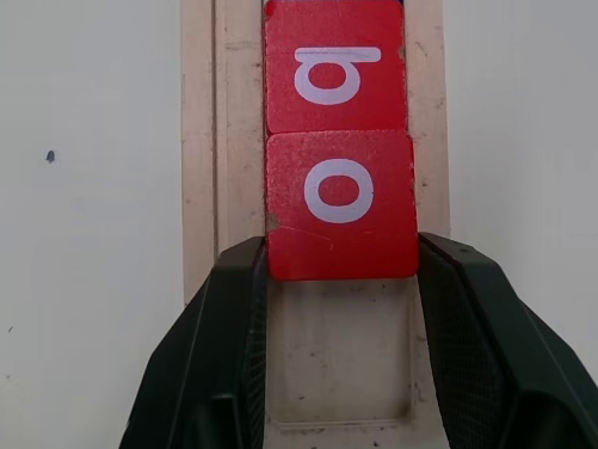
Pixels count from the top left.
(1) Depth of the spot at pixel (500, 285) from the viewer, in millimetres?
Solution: Roughly 72 millimetres.
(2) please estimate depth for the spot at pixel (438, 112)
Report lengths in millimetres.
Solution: Around 115 millimetres.
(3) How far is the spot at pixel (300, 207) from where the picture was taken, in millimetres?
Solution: The spot at pixel (300, 207) sits about 91 millimetres away.
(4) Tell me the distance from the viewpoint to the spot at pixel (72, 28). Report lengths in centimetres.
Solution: Roughly 11 centimetres.
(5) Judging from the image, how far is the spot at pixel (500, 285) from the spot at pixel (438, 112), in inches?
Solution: It comes to 2 inches.
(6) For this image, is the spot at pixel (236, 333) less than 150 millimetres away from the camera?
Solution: Yes.
